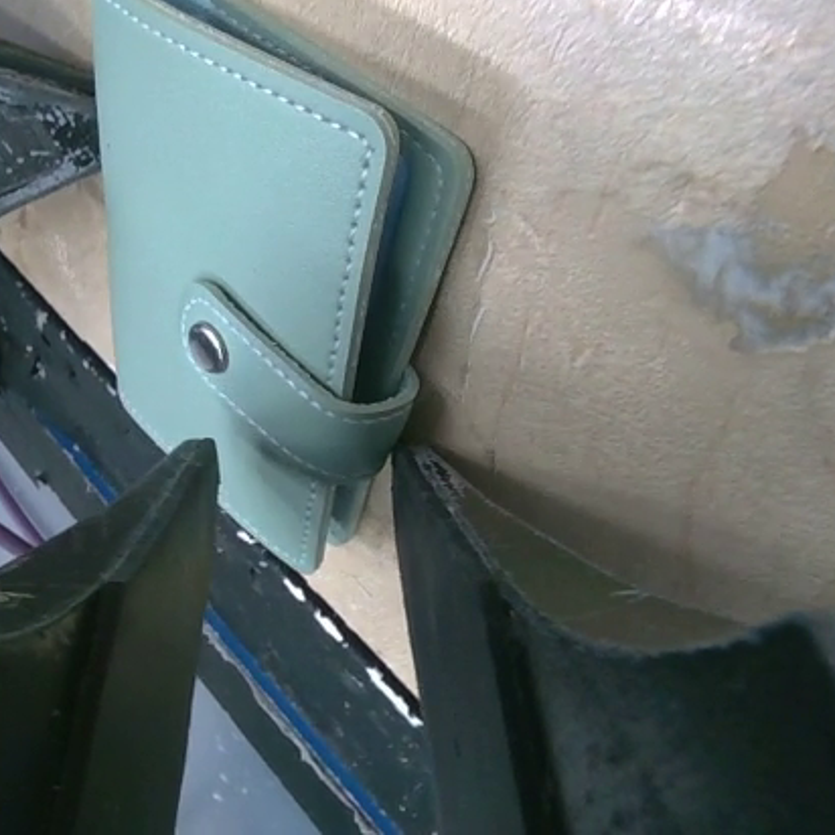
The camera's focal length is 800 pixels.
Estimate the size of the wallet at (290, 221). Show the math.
Real span ~ 9.9 cm
Opposite edges: (276, 21), (315, 567)
Apparent span = sqrt((315 - 276)**2 + (567 - 21)**2) = 547 px
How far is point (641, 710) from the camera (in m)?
0.044
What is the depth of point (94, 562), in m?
0.087
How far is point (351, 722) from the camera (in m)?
0.220
